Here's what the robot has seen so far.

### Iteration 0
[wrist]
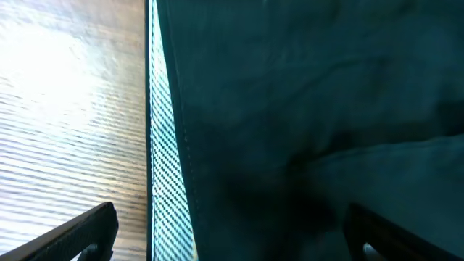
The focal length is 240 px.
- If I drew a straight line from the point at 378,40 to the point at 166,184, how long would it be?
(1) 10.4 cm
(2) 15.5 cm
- 2
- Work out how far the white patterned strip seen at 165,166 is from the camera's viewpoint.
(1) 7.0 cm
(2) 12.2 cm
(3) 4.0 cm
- 2
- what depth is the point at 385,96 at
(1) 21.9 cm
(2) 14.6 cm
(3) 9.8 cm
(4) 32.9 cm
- 2

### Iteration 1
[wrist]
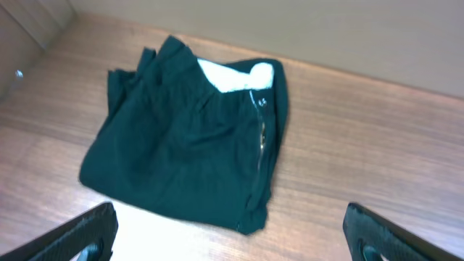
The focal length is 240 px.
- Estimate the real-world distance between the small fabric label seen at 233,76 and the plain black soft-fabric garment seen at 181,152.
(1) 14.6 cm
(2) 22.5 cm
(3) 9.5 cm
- 1
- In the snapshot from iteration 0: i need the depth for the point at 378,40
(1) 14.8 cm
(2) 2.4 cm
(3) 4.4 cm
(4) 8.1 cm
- 1
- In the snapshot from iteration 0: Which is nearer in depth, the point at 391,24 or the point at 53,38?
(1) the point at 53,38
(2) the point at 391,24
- 1
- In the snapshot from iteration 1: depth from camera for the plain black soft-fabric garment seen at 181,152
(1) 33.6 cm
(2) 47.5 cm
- 1
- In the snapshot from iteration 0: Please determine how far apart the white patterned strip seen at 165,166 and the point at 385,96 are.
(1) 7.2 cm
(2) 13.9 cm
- 2
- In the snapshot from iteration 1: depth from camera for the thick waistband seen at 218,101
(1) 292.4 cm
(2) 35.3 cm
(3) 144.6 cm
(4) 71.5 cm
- 2
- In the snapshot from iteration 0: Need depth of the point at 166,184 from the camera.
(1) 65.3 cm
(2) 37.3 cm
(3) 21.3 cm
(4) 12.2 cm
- 4
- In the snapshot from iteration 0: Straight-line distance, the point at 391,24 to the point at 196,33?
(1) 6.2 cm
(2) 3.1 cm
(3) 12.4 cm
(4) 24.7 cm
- 3
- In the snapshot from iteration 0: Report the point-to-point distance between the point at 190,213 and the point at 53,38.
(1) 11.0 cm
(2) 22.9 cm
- 1
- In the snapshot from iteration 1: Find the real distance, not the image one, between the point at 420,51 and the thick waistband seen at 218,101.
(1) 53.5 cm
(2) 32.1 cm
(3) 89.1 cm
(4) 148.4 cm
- 2
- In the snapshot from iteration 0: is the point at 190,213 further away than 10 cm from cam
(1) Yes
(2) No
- 1
